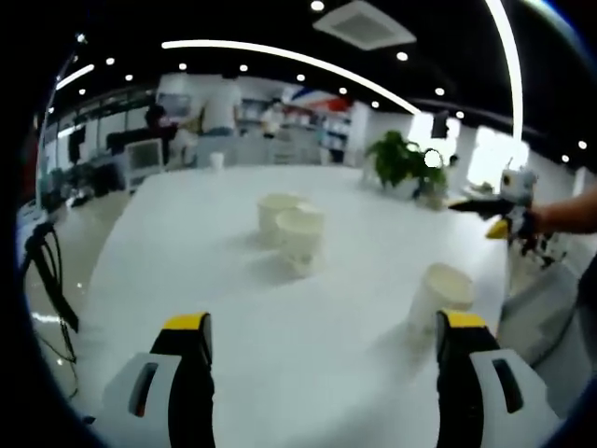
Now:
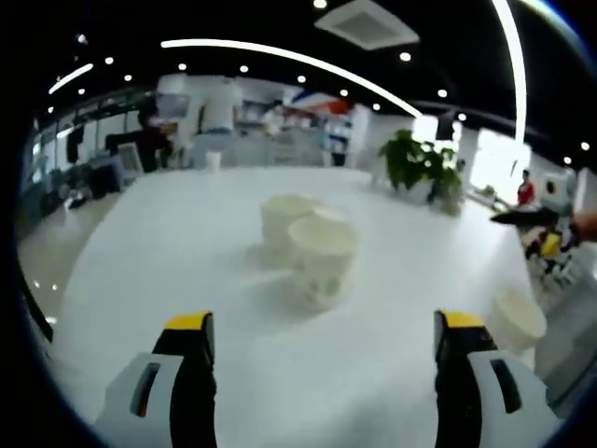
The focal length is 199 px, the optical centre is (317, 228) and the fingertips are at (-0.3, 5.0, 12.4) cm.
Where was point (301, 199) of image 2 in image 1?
[295, 197]
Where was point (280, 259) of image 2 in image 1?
[276, 253]
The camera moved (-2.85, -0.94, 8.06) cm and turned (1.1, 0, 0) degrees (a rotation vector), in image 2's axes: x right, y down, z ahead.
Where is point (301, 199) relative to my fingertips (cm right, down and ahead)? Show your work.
In image 1: (295, 197)
Lens distortion: too large to triangulate
Estimated depth ~ 28.6 cm
Right of the camera = (x - centre x) * depth / focal length = (301 - 317) * 28.6 / 199 = -2.3 cm
Down from the camera = (y - centre y) * depth / focal length = (199 - 228) * 28.6 / 199 = -4.2 cm
Offset = (right, down, depth) - fingertips = (-2.3, -4.2, 28.6) - (-0.3, 5.0, 12.4) = (-2.0, -9.2, 16.2) cm
If I closed now, would that point be between the fingertips? no
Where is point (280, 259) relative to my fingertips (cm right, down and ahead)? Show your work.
In image 1: (276, 253)
Lens distortion: small
Corrected for the turn = (276, 253) rotated by (-1.1, 0, 0) degrees = (276, 257)
Shift in x = 276 - 280 = -4 px, too small to triangulate
Estimated depth ~ 27.1 cm
Right of the camera ~ -5.2 cm
Down from the camera ~ 4.2 cm
Offset = (right, down, depth) - fingertips = (-5.2, 4.2, 27.1) - (-0.3, 5.0, 12.4) = (-4.9, -0.8, 14.7) cm
If I closed now, would that point be between the fingertips? no
